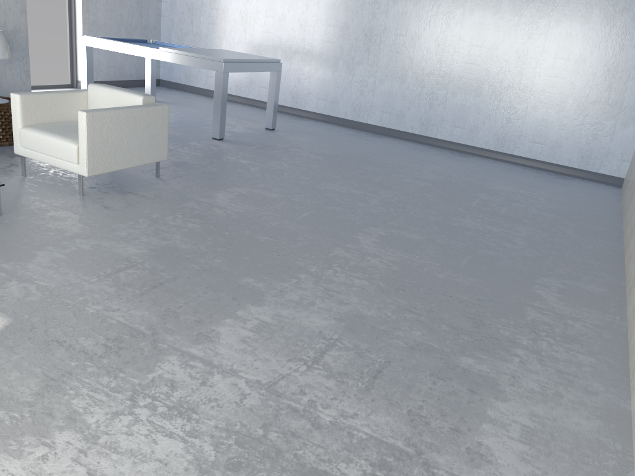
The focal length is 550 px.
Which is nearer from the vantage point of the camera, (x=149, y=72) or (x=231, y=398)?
(x=231, y=398)

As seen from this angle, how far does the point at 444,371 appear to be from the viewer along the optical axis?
239 centimetres

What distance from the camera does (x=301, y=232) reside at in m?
3.73

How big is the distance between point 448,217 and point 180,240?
2214 millimetres

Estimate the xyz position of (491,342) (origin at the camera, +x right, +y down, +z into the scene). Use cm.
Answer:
(85, 51, 268)

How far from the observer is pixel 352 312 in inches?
110

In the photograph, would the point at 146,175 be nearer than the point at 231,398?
No

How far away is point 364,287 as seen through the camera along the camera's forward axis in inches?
121

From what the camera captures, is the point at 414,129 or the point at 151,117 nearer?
the point at 151,117

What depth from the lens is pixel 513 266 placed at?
3664 mm

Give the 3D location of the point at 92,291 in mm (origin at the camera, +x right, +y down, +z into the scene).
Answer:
(-1080, 257, 2635)

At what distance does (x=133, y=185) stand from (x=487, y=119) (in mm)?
4605

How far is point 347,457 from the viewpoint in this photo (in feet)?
6.04

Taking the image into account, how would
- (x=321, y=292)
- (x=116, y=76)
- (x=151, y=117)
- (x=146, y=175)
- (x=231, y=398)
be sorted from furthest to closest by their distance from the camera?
(x=116, y=76) → (x=146, y=175) → (x=151, y=117) → (x=321, y=292) → (x=231, y=398)

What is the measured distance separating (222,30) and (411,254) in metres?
6.09

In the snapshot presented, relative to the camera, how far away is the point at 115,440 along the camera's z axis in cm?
178

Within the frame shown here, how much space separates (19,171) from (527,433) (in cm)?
388

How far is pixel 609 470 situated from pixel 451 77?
5837mm

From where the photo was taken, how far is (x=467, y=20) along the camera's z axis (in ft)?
22.0

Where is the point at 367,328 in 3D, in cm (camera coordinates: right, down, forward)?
(24, 44, 265)

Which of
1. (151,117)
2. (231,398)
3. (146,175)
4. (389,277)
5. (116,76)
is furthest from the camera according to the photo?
(116,76)

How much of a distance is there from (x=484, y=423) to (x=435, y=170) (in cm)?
424

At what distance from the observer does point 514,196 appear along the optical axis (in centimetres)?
539
